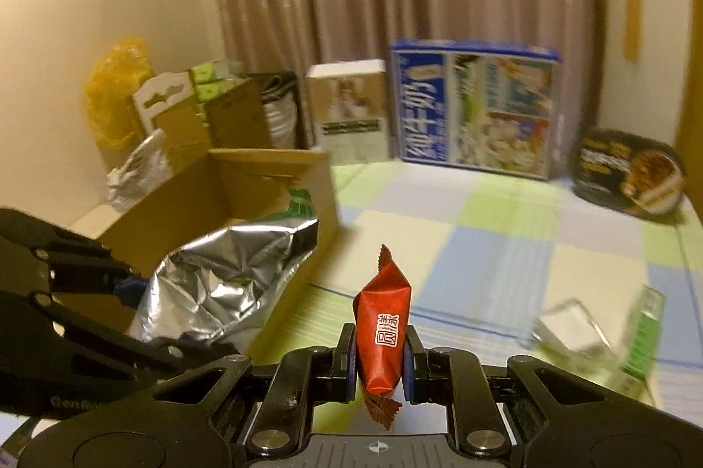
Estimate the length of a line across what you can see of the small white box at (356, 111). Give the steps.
Physical span ≈ 13.3 cm
Endpoints: (312, 115), (385, 109)
Apparent span = √((385 - 312)² + (115 - 109)²) = 73 px
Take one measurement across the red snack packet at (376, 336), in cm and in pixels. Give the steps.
Physical span ≈ 1.6 cm
Endpoints: (356, 334), (404, 339)
Apparent span = √((404 - 356)² + (339 - 334)²) = 48 px
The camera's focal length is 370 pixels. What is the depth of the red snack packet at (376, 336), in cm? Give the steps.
Depth = focal length × physical span / apparent span = 370 × 1.6 / 48 = 12.3 cm
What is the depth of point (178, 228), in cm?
47.8
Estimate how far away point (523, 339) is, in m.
0.36
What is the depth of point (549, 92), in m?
0.50
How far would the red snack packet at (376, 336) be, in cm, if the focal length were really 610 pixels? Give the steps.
Depth = focal length × physical span / apparent span = 610 × 1.6 / 48 = 20.3 cm
